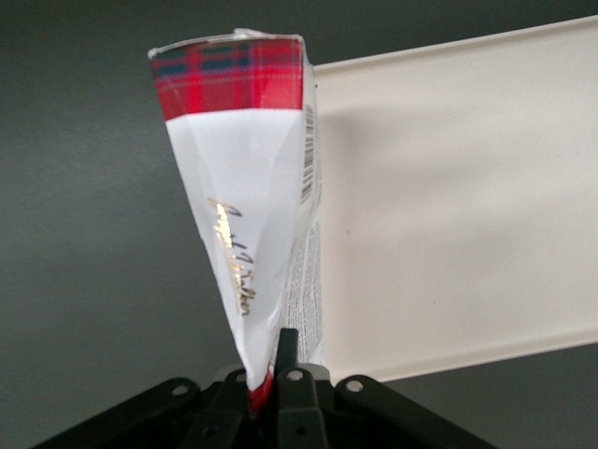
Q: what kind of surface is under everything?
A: A plain dark grey surface
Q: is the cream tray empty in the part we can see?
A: Yes, nothing is lying in the visible part of the tray.
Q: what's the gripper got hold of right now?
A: It's holding a white packet with a red tartan band and gold script lettering.
Q: What distance separates the cream tray at pixel [457, 186] from the camera?
A: 12 in
Q: i need the depth for the red cookie box at pixel [245, 186]
A: 4 in
Q: Give an estimate of the distance between the cream tray at pixel [457, 186] and the red cookie box at pixel [245, 186].
A: 9 in
